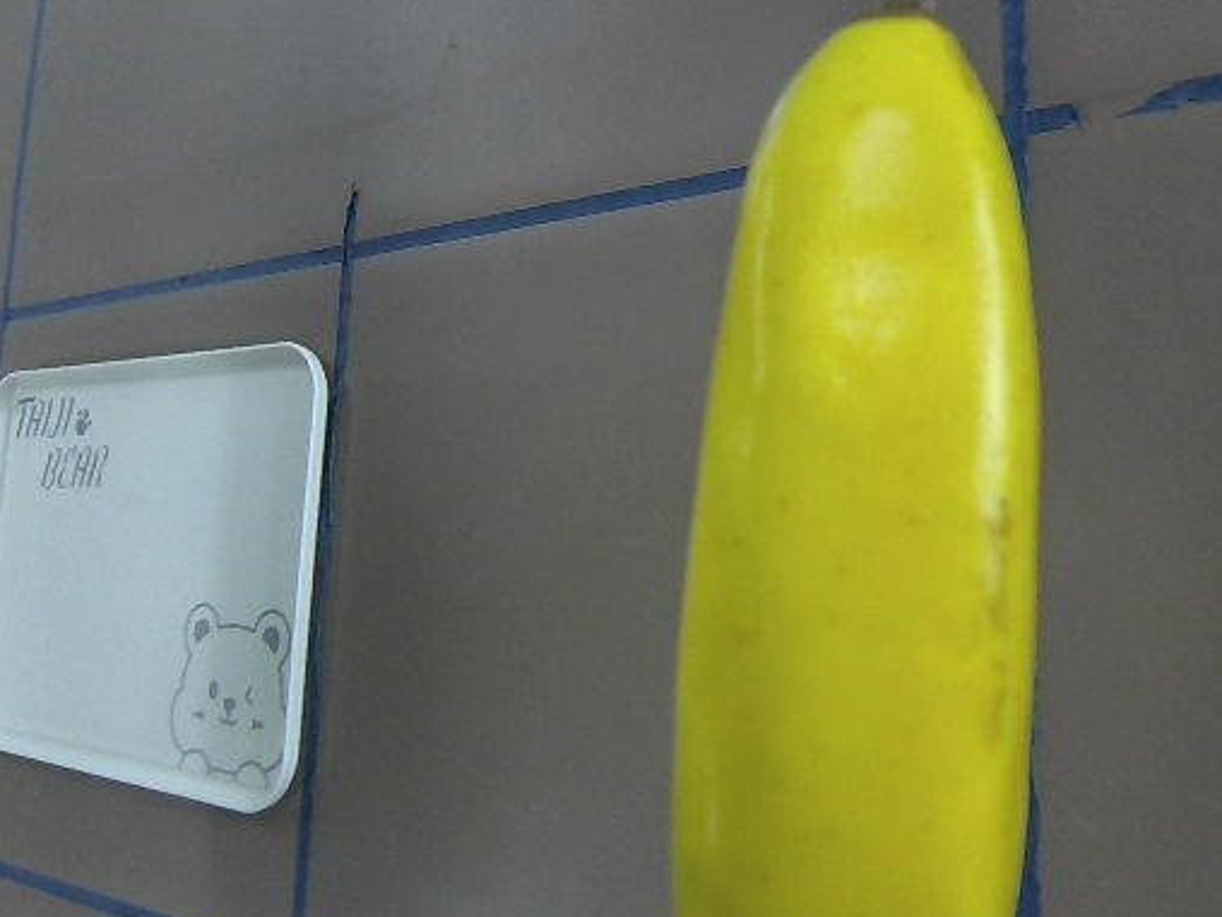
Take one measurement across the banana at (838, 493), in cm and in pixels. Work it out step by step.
Actual span ~ 3.8 cm
Opposite edges: (699, 488), (1036, 501)
Span in pixels = sqrt((1036 - 699)**2 + (501 - 488)**2) = 337 px
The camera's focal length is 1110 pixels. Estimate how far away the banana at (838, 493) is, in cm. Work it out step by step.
Distance = focal length * actual span / span in pixels = 1110 * 3.8 / 337 = 12.5 cm
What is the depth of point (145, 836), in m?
0.680
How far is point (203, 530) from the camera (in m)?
0.690
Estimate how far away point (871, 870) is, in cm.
11.4
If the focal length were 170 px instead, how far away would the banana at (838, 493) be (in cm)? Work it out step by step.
Distance = focal length * actual span / span in pixels = 170 * 3.8 / 337 = 1.9 cm
